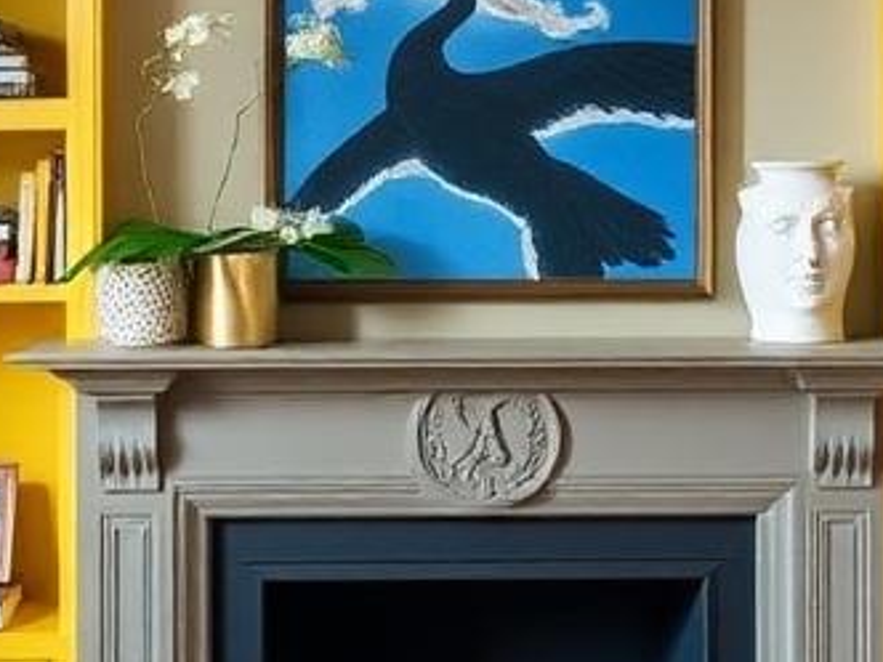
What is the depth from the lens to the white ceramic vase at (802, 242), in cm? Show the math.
Opposite edges: (794, 162), (794, 345)
Real span parallel to the image plane ~ 27.5 cm
Apparent span = 345 - 162 = 183 px
Focal length ~ 2390 px
Distance = focal length * real span / apparent span = 2390 * 27.5 / 183 = 359.2 cm
